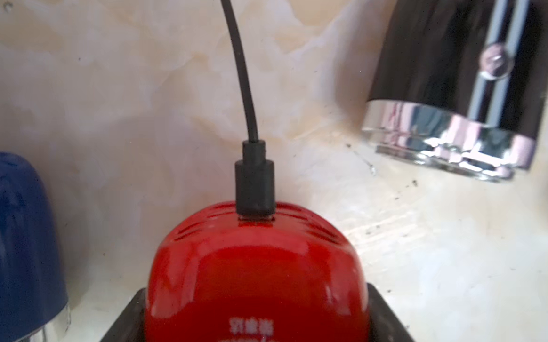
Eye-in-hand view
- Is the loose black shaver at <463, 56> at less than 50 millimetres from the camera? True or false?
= false
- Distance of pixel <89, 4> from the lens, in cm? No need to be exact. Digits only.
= 11
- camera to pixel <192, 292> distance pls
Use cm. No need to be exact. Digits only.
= 7
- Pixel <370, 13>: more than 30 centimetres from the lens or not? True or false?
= false
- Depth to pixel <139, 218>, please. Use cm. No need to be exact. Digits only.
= 12
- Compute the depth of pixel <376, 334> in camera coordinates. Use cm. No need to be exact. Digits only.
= 8
